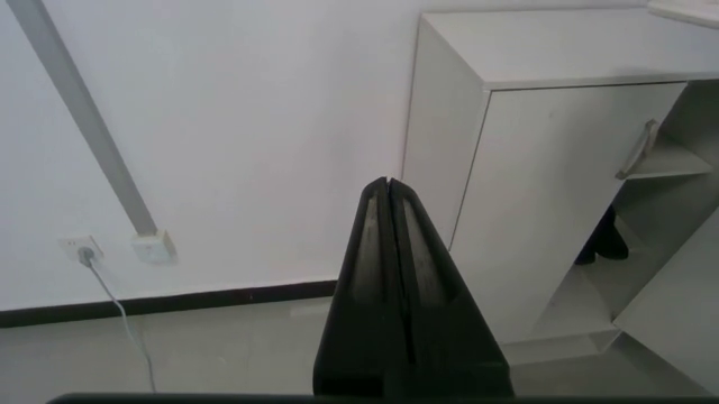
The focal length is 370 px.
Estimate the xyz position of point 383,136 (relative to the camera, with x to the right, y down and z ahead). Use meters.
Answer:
(0.050, -0.132, 0.714)

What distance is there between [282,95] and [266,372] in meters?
0.632

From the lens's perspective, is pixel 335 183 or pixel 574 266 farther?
pixel 574 266

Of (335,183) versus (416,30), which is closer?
(416,30)

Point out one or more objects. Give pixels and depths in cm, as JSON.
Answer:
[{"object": "slim handle", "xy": [638, 148], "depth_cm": 46.4}]

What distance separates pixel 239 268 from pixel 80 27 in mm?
555

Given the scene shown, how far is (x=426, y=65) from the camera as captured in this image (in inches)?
22.08

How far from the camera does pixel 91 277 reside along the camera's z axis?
0.834m

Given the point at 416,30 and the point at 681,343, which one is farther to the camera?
the point at 681,343

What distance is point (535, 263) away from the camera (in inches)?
23.95

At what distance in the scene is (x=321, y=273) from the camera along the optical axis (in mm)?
945

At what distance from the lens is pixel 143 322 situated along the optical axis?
3.034 ft

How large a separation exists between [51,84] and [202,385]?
2.184ft

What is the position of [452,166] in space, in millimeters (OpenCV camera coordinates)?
(124, -50, 486)

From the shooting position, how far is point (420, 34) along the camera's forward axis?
575mm

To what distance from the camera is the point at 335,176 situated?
758 millimetres

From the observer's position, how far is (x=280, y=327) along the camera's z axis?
3.073ft

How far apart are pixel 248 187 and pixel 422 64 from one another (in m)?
0.405
